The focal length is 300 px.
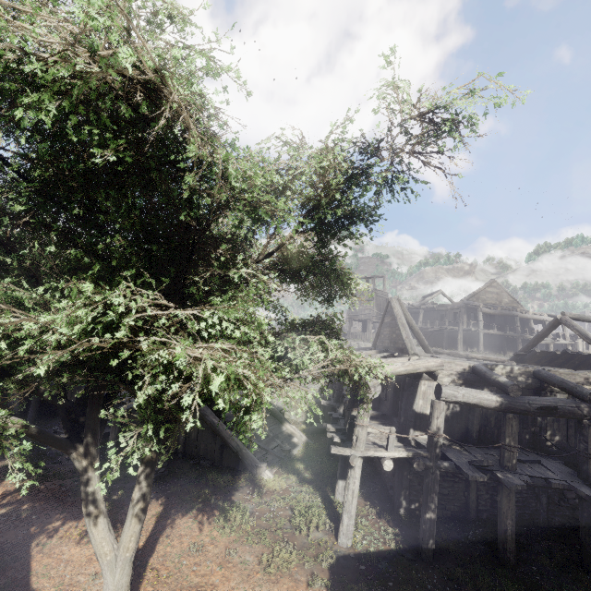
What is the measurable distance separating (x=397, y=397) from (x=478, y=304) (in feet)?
74.9

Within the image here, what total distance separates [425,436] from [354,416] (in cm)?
301

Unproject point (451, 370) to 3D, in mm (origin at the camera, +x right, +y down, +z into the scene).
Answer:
(6241, 3018, 11852)

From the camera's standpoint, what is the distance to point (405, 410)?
38.2 ft

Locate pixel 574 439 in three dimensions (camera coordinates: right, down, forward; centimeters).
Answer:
(1049, 539, 1110)

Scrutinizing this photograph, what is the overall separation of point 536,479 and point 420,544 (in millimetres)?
4028

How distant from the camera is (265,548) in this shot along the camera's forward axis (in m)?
8.90

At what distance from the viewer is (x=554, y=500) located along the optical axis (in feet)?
35.4

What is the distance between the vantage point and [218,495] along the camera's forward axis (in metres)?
11.7

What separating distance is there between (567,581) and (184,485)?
12.8 metres

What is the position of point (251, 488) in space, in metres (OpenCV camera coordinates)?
(-1.78, 7.83, 12.02)

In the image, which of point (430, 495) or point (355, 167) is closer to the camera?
point (355, 167)

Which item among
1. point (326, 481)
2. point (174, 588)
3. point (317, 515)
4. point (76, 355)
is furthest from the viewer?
point (326, 481)

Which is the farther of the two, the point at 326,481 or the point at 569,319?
the point at 569,319

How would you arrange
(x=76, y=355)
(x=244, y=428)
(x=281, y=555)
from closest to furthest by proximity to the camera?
(x=76, y=355) → (x=244, y=428) → (x=281, y=555)

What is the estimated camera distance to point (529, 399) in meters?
9.48

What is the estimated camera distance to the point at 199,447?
49.2 ft

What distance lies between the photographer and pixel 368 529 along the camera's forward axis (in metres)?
9.99

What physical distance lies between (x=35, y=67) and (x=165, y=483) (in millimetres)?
14146

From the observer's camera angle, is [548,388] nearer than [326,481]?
Yes

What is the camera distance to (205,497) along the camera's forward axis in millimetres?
11258

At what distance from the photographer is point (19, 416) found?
63.0 feet

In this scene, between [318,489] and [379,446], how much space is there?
12.7 ft
